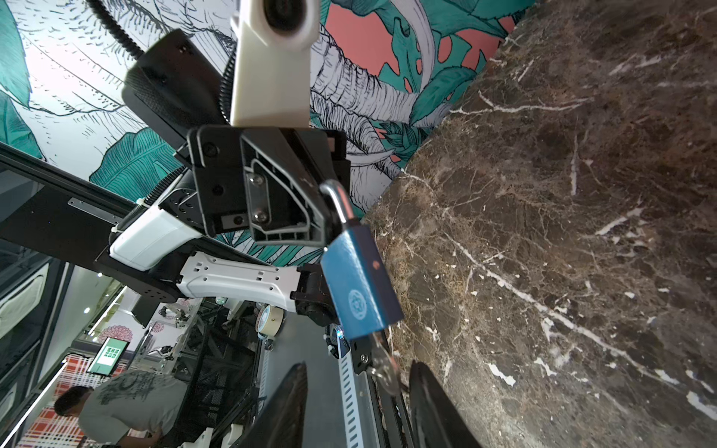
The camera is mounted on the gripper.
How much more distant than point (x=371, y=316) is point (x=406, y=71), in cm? around 49.3 centimeters
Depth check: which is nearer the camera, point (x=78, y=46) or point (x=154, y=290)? point (x=154, y=290)
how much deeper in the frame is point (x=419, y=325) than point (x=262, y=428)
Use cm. around 32.6 centimeters
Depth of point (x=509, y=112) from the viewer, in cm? around 42.9 centimeters
